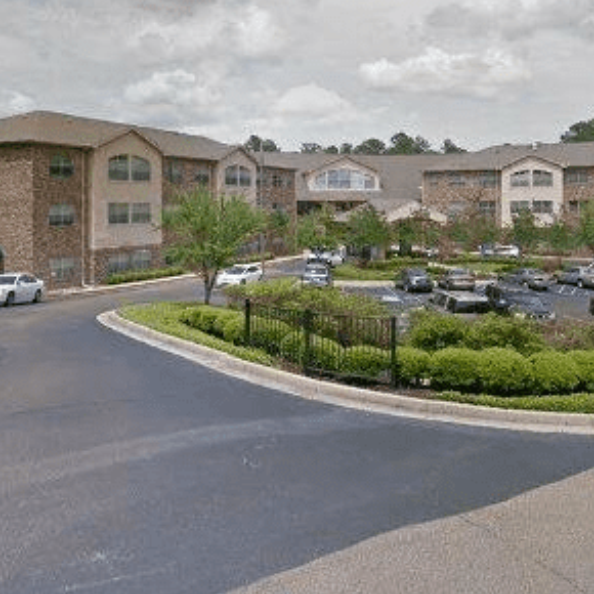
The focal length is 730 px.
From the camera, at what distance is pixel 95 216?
4496 cm

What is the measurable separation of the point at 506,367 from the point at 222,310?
29.7 feet

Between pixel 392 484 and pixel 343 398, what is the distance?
13.2ft

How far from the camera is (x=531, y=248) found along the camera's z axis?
2214 inches

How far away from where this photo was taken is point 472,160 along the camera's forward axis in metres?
66.6

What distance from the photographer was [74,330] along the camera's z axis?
22264mm

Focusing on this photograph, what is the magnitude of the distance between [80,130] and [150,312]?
2604 cm

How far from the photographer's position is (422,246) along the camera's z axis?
5822 cm

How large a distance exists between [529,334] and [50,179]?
112ft

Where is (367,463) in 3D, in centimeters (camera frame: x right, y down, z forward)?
(89, 199, 925)

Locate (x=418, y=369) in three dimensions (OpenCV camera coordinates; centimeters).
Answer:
(212, 120, 1273)

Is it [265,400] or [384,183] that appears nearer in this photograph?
[265,400]

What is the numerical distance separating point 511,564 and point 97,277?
4144 centimetres

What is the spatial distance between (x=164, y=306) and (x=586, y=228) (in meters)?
38.0

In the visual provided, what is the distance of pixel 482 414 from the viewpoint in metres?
11.3

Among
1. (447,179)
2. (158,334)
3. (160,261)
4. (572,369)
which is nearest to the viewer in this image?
(572,369)

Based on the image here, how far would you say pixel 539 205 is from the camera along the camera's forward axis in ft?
204

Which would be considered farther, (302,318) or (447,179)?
(447,179)

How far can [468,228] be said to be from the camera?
5556cm

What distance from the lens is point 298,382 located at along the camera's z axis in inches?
533

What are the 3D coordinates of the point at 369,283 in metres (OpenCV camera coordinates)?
(4.40, -0.92, 43.57)

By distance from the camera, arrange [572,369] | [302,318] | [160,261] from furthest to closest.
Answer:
[160,261]
[302,318]
[572,369]

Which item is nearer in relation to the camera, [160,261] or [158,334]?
[158,334]
